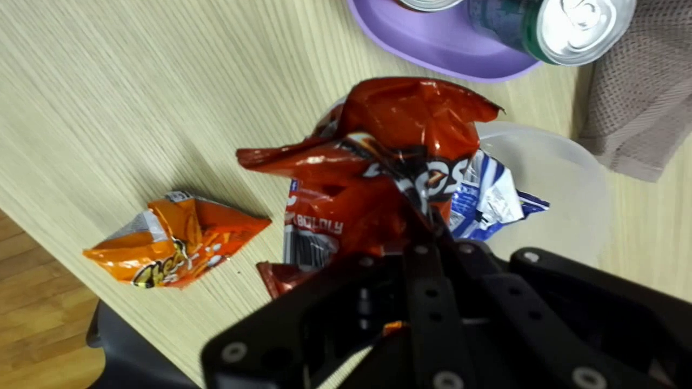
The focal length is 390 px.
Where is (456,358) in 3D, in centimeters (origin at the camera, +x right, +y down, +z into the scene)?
(2.0, 3.2, 7.4)

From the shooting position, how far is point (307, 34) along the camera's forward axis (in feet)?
0.99

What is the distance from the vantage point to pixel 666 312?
0.09 metres

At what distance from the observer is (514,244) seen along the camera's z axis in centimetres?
41.2

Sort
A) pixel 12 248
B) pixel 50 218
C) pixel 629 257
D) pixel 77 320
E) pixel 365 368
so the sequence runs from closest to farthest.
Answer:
pixel 365 368 → pixel 50 218 → pixel 629 257 → pixel 12 248 → pixel 77 320

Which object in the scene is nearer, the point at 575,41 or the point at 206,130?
the point at 575,41

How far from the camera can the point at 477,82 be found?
0.31 meters

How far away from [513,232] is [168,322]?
377 mm

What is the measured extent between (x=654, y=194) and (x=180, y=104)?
0.48m

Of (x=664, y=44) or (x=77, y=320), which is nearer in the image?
(x=664, y=44)

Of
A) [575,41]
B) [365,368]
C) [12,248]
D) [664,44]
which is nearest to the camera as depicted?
[365,368]

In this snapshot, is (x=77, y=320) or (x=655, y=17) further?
(x=77, y=320)

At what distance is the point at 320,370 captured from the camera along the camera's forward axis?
10.4 centimetres

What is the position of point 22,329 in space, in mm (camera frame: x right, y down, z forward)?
(-1089, 465, 1316)

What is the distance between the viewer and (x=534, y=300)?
0.09 m

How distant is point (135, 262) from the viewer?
12.35 inches

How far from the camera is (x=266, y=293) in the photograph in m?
0.42

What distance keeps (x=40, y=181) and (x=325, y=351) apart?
1.114 feet

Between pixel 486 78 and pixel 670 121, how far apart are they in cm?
21.5

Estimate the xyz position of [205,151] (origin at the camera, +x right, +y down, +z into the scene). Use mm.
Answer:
(-123, -33, 336)

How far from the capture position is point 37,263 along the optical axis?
1.20 m

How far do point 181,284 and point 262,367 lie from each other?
1.049ft

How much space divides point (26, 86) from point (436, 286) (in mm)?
341
